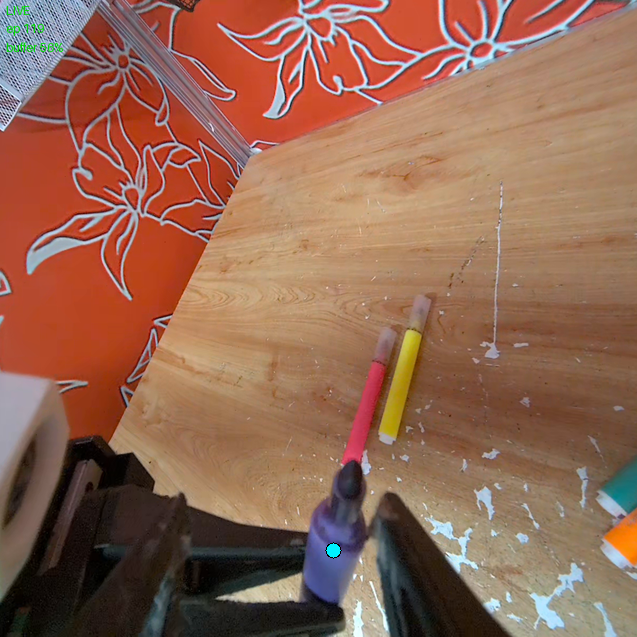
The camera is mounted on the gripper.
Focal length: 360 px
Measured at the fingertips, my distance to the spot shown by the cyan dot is 1.9 cm.
